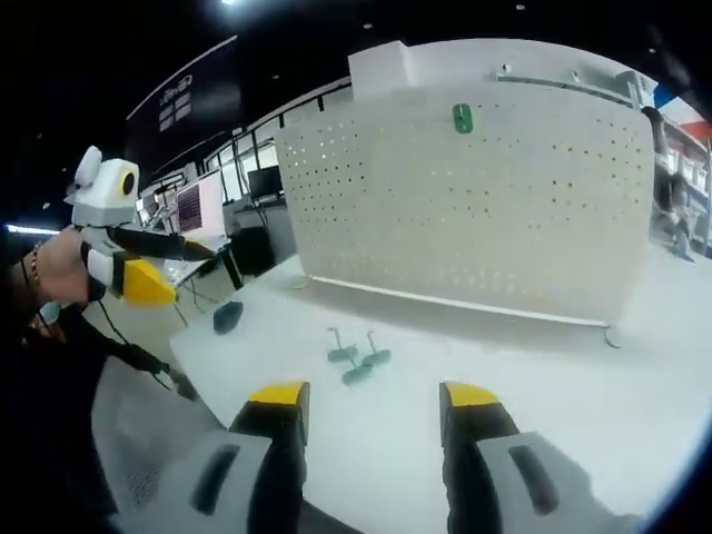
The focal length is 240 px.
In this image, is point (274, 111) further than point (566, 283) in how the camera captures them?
Yes

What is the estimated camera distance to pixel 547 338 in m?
0.28

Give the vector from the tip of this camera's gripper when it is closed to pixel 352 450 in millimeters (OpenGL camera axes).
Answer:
(-32, -136, -74)

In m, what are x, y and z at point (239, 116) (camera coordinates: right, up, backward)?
(-0.343, 0.410, -0.443)

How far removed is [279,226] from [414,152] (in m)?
2.46

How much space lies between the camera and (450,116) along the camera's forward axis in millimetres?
263

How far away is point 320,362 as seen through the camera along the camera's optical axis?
0.33 meters

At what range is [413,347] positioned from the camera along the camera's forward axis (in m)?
0.34

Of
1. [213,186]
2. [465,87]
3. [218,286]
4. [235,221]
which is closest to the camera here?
[465,87]

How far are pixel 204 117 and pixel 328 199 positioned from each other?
49.2 centimetres

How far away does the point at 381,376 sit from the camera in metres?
0.29

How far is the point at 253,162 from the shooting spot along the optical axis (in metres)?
4.68

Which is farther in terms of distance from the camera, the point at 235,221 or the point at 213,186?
the point at 235,221

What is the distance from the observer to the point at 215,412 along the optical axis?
9.57 inches

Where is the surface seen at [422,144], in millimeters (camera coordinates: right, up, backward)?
(75, 189, -304)

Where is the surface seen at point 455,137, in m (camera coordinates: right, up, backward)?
(0.118, 0.190, -0.276)

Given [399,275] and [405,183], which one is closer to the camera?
[405,183]

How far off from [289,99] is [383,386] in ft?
15.92

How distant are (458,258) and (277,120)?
5.14m

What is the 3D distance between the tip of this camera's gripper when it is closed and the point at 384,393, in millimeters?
171

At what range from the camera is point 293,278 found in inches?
23.78

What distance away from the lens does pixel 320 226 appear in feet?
1.59

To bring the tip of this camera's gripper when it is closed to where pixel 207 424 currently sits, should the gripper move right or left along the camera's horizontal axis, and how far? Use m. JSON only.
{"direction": "left", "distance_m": 0.244}

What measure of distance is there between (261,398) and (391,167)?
35.5 cm

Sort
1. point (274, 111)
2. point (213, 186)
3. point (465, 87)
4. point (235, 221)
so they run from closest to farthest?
1. point (465, 87)
2. point (213, 186)
3. point (235, 221)
4. point (274, 111)

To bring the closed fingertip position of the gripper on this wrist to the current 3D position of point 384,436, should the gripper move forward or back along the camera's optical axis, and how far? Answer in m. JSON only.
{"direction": "forward", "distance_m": 0.086}

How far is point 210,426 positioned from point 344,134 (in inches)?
19.98
